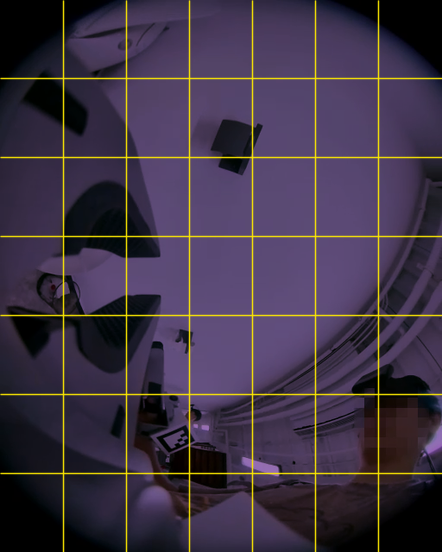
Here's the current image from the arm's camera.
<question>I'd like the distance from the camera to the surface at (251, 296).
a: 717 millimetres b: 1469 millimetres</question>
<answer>a</answer>
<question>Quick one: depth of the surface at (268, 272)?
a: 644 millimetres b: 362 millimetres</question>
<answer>a</answer>
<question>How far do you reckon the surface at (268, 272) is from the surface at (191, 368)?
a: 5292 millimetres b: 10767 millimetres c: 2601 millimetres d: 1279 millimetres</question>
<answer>d</answer>
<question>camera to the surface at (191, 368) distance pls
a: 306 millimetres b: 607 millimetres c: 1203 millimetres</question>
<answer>c</answer>
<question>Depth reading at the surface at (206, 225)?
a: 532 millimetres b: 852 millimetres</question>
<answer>a</answer>
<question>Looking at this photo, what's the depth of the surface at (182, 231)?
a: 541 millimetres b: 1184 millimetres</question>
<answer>a</answer>
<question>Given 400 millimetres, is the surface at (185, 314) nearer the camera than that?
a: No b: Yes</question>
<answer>a</answer>
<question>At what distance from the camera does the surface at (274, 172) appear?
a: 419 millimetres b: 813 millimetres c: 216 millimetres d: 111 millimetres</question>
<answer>a</answer>
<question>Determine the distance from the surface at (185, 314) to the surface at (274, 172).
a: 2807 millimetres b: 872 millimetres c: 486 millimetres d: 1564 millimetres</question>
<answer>b</answer>
